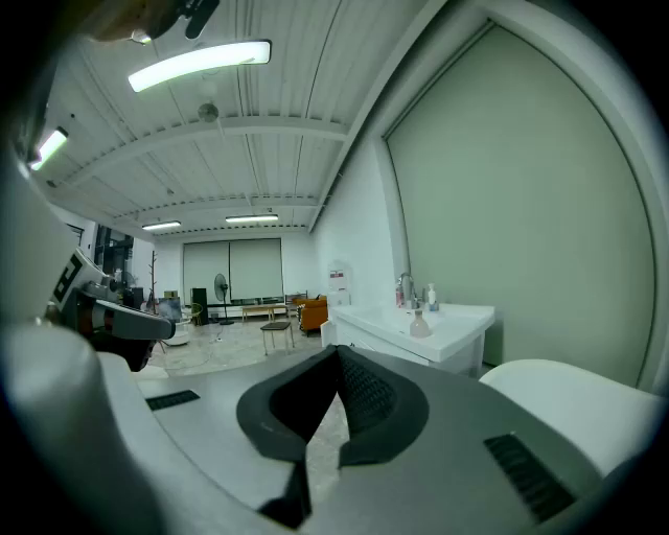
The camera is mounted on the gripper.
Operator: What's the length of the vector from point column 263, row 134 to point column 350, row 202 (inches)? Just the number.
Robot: 60.1
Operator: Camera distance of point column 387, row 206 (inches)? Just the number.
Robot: 53.8
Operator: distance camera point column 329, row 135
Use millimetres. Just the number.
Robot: 1576
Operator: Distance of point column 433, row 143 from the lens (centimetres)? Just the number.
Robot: 93.5
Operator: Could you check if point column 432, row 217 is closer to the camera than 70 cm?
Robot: No
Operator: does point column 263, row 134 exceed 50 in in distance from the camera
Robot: Yes
